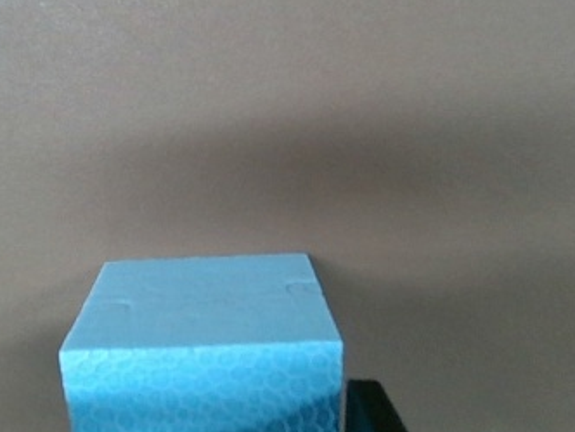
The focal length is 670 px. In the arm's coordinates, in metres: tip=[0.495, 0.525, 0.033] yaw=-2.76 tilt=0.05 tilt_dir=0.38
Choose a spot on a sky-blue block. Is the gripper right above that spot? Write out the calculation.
Sky-blue block: pixel (203, 363)
Spot straight below the gripper: (154, 392)
Error right in the image ≈ 0.014 m
Error up in the image ≈ 0.020 m
Image right, in the arm's axes = (cos(yaw), sin(yaw)) = (cos(-2.76), sin(-2.76)) = (-0.928, -0.372)
Image up, in the arm's axes = (-sin(yaw), cos(yaw)) = (0.372, -0.928)
Move = error right × image right + error up × image up = 0.014 × (-0.928, -0.372) + 0.020 × (0.372, -0.928) = (-0.006, -0.024) m
Target = tip + move = (0.495, 0.525) + (-0.006, -0.024) = (0.489, 0.501) m
Distance to move = √((-0.006)² + (-0.024)²) = 0.025 m
Lined up (within 0.02 m)? 0.025 ≥ 0.02, so no
